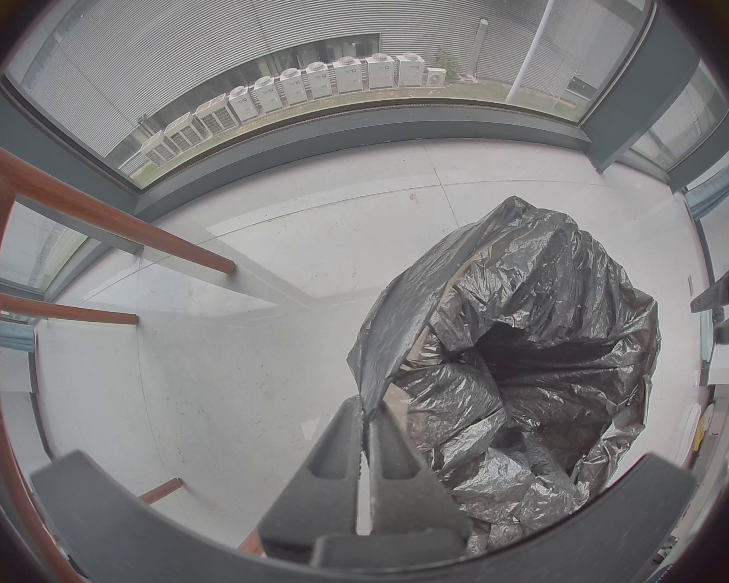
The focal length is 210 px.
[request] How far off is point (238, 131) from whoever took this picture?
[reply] 35.7 centimetres
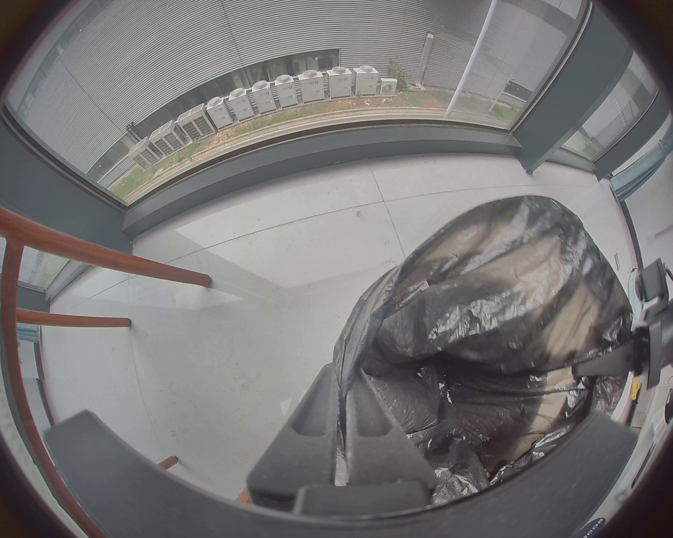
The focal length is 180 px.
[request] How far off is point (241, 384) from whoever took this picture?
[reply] 33.2 centimetres
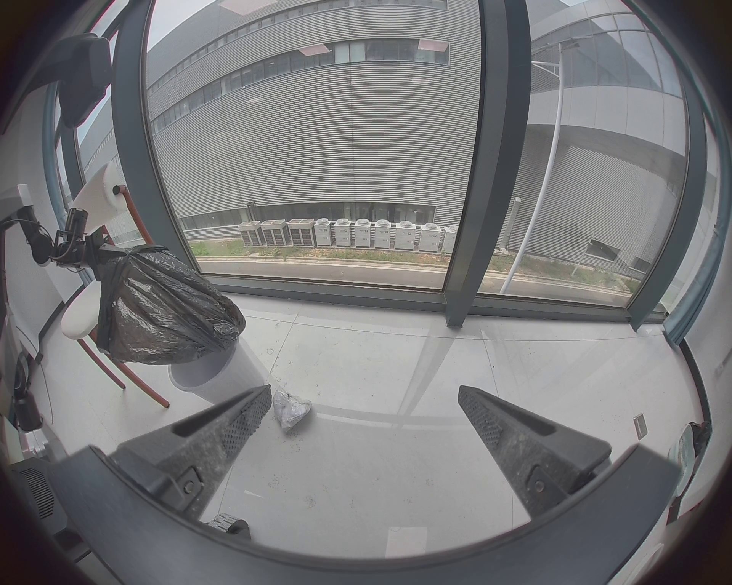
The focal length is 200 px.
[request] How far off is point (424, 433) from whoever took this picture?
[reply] 48.8 centimetres
